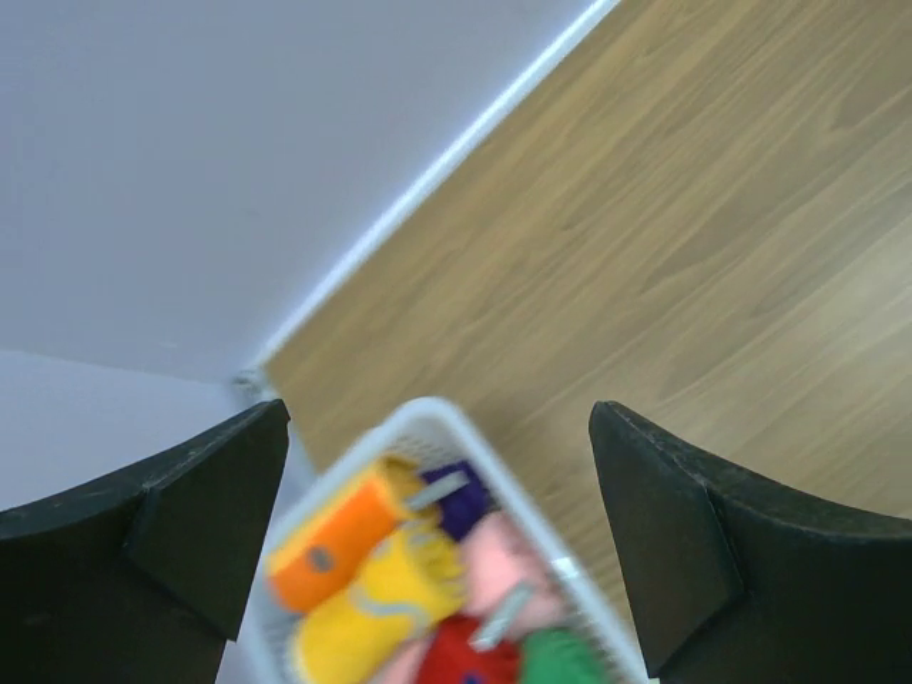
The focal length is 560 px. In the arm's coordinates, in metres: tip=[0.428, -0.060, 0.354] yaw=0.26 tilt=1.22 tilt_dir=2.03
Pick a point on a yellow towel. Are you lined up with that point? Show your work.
Yellow towel: pixel (406, 587)
Going straight down, the gripper lands at: (651, 476)
Gap right in the picture ≈ -0.140 m
Gap up in the picture ≈ -0.075 m
Picture right, in the arm's axes = (cos(yaw), sin(yaw)) = (cos(0.26), sin(0.26)) = (0.966, 0.257)
Picture up, in the arm's axes = (-sin(yaw), cos(yaw)) = (-0.257, 0.966)
Move = gap right × picture right + gap up × picture up = -0.140 × (0.966, 0.257) + (-0.075) × (-0.257, 0.966) = (-0.116, -0.108) m
New position = tip + move = (0.428, -0.060) + (-0.116, -0.108) = (0.312, -0.168) m
Length of the move = √((-0.116)² + (-0.108)²) = 0.158 m
Lined up (within 0.02 m)? 0.158 ≥ 0.02, so no
